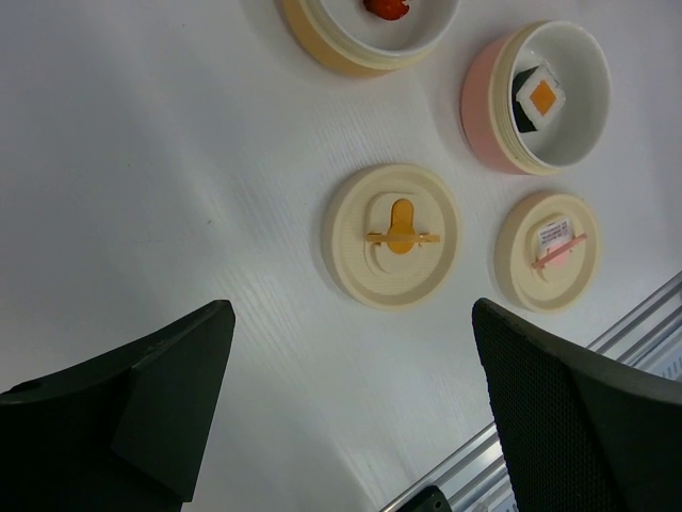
Would a right-to-left scan of this photo reach the round cream lid at (x=391, y=234) before the white sushi-like roll at (x=538, y=95)?

No.

In a horizontally flipped copy of this photo, which side would the white sushi-like roll at (x=538, y=95) be on compared with the round cream lid at (x=391, y=234), left or right?

Left.

